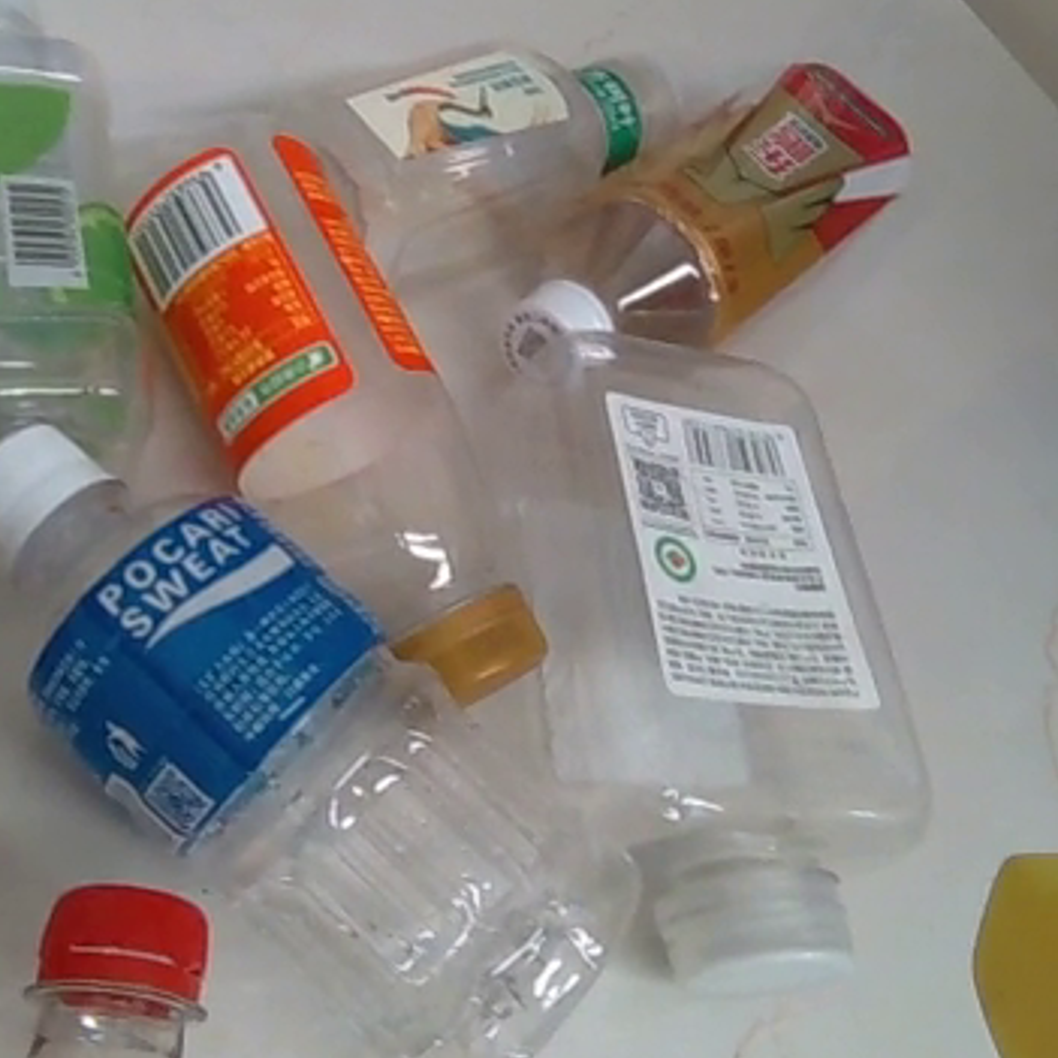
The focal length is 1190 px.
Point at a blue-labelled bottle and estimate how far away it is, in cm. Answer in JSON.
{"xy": [218, 694], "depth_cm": 21.9}
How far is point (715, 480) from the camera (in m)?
0.308
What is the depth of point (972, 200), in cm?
53.9
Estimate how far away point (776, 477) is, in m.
0.314
